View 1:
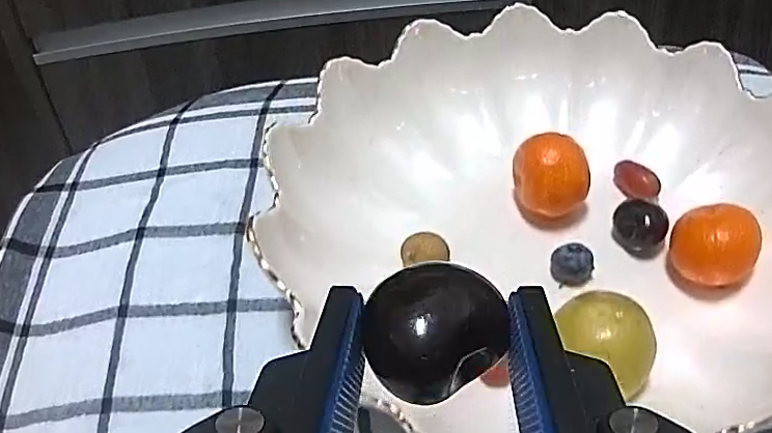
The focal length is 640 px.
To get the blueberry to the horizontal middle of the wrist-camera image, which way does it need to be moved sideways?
Left.
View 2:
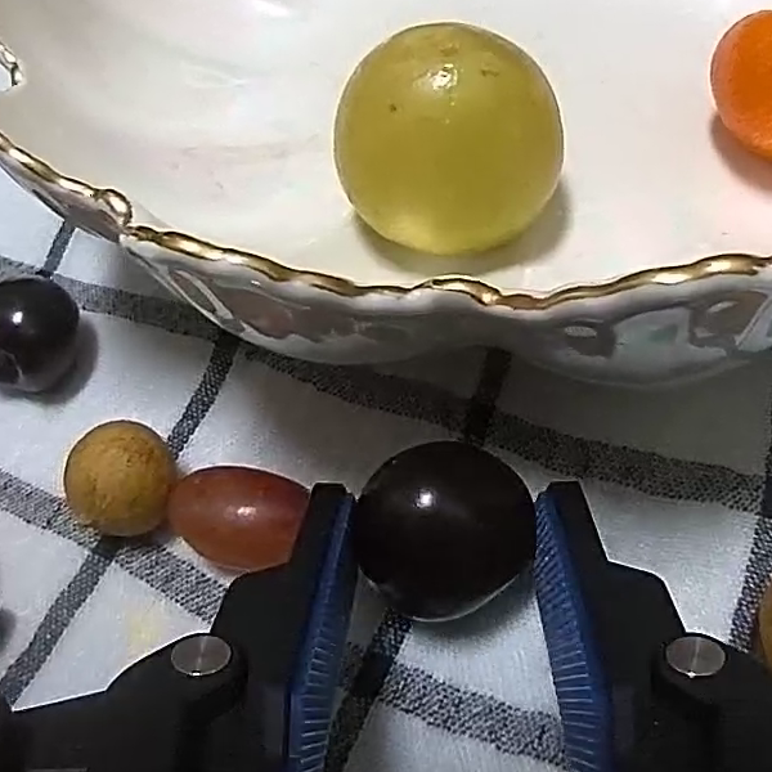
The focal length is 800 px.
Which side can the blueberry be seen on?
Left.
